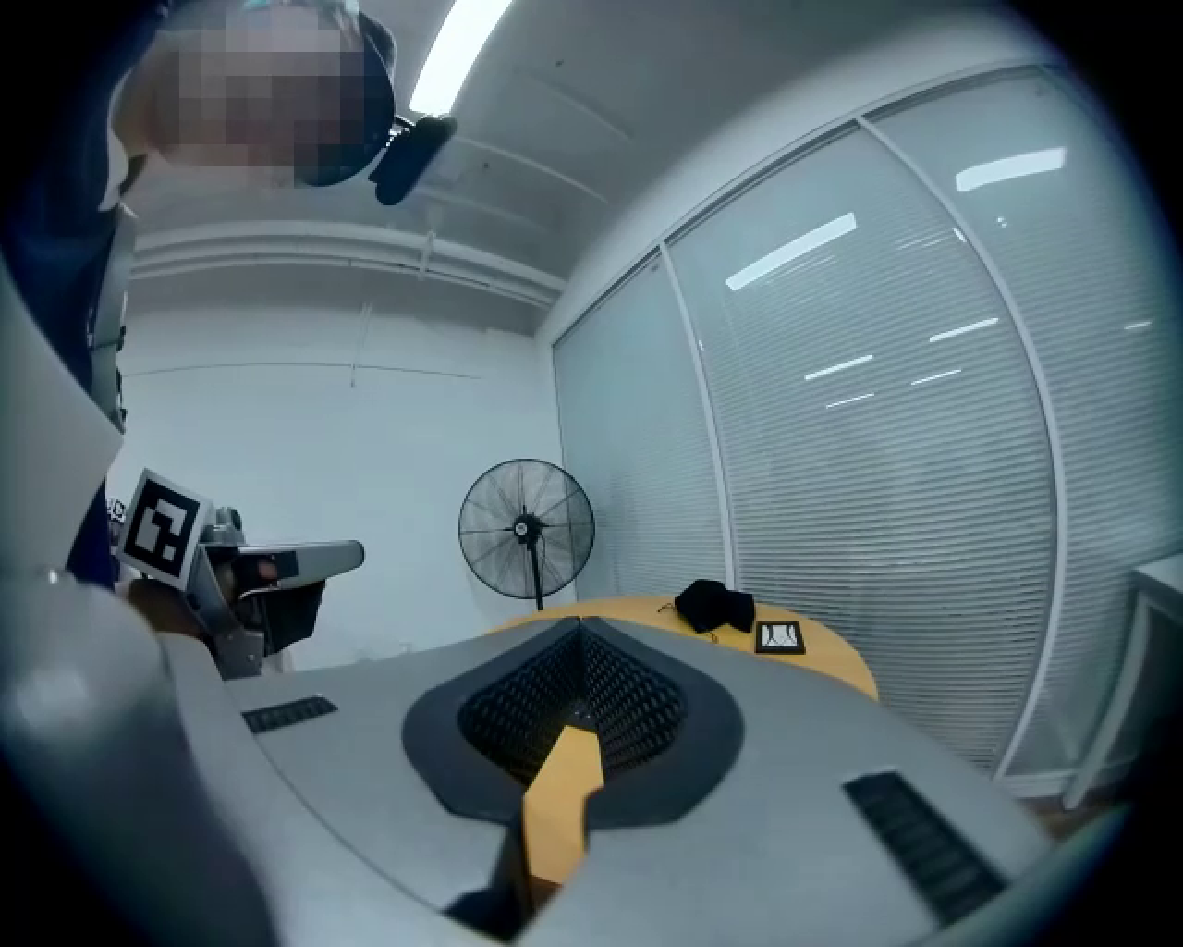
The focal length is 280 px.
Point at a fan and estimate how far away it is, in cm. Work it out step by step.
Position in the image: (527, 524)
Edges: (477, 479), (574, 576)
Apparent size = sqrt((574 - 477)**2 + (576 - 479)**2) = 137 px
Physical size ~ 75.2 cm
Depth = focal length * physical size / apparent size = 280 * 75.2 / 137 = 153.7 cm
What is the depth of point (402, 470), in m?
1.342
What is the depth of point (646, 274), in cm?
121.6
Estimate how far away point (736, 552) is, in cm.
94.3
